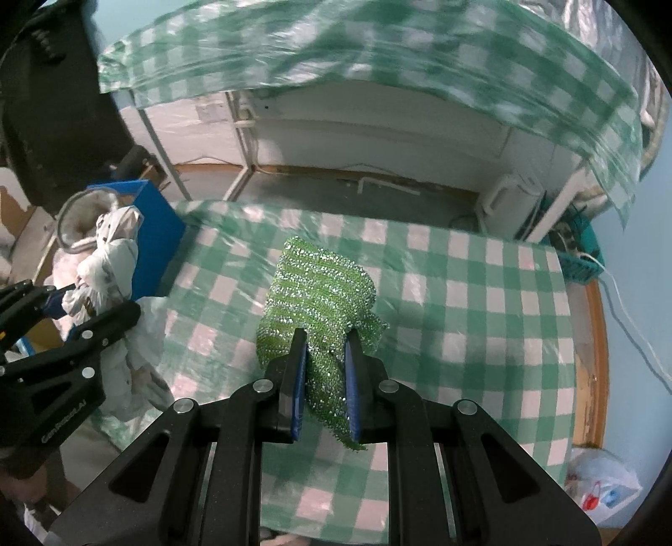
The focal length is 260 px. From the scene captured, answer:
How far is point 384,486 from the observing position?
0.19 metres

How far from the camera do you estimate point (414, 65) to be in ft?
0.71

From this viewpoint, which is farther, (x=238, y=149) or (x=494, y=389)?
(x=238, y=149)

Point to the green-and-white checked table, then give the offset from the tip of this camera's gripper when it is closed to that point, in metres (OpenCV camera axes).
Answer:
[462, 303], offset (0.172, 0.002, 0.165)

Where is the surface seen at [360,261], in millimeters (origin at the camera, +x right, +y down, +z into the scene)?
(43, -13, 326)

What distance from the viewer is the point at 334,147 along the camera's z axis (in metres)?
0.82

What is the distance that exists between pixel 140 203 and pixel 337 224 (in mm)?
262

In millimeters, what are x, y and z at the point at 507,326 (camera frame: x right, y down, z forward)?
(236, 70, 271)

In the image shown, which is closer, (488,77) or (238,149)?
(488,77)

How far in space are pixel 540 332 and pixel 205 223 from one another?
0.50 meters

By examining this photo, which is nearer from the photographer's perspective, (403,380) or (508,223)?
(403,380)

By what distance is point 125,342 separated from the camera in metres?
0.12

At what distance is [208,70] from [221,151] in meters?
0.74

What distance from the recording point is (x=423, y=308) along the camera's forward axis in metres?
0.30

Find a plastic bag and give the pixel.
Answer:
(605, 492)

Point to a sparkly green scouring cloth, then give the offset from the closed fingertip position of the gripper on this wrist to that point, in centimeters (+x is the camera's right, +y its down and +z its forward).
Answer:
(321, 290), offset (-0.3, -2.7, 0.4)

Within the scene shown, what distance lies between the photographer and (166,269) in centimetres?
32.4

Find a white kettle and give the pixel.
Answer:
[506,202]

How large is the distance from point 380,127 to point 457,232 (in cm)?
53.8

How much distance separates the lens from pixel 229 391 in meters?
0.26

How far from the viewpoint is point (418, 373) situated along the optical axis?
262 millimetres
